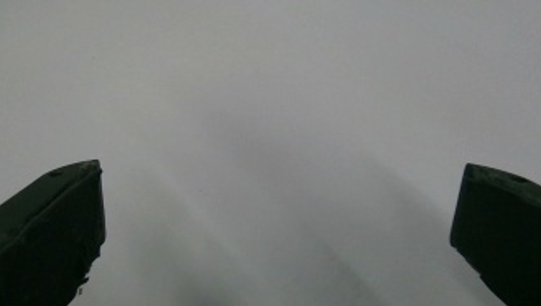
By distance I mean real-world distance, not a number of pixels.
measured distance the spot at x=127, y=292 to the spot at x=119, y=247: 0.7 inches
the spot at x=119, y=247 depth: 5.0 inches
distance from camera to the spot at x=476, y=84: 7.1 inches
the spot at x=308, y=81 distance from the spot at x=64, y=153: 4.6 inches
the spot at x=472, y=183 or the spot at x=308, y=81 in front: the spot at x=472, y=183
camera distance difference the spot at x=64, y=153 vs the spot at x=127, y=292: 1.2 inches
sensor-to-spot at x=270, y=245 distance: 5.1 inches
